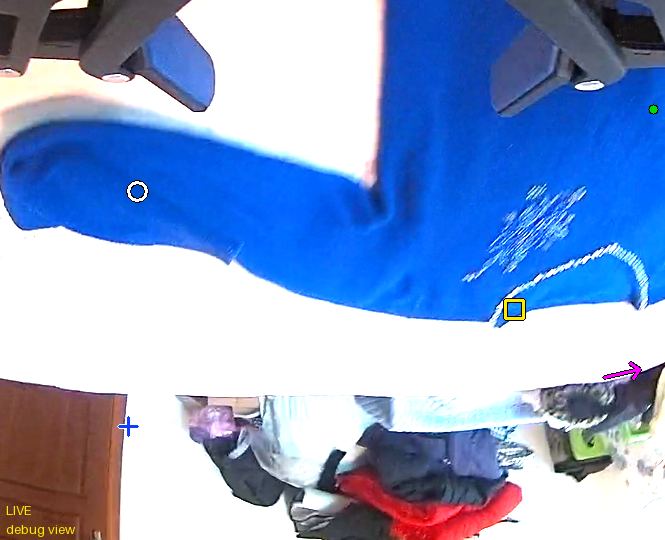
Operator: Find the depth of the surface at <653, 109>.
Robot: 23.0 centimetres
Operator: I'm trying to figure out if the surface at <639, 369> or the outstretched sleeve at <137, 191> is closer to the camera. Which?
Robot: the outstretched sleeve at <137, 191>
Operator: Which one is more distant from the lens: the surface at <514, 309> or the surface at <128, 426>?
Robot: the surface at <128, 426>
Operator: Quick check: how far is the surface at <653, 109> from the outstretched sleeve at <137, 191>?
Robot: 29.7 centimetres
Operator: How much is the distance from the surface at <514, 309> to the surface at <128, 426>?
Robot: 217.4 centimetres
